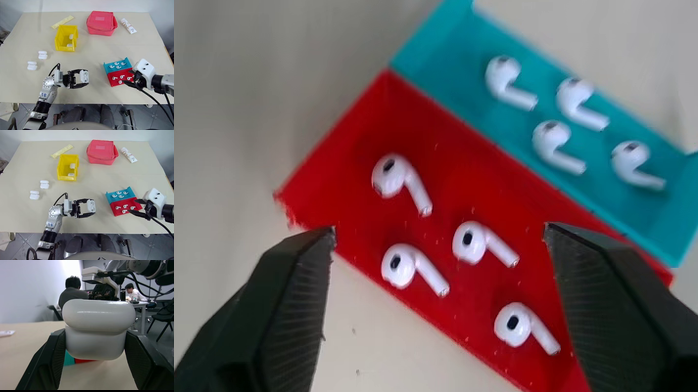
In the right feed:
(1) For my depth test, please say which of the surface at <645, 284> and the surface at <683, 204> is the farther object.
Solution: the surface at <683, 204>
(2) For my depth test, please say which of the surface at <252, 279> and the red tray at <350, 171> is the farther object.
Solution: the red tray at <350, 171>
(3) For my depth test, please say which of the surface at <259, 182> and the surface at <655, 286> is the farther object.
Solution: the surface at <259, 182>
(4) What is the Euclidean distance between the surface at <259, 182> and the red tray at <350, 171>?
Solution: around 1.8 inches
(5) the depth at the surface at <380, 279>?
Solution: around 7.0 inches
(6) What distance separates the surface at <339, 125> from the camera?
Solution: around 6.7 inches
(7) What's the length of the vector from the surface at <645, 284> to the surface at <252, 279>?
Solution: around 2.8 inches
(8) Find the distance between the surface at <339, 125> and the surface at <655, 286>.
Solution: around 5.4 inches
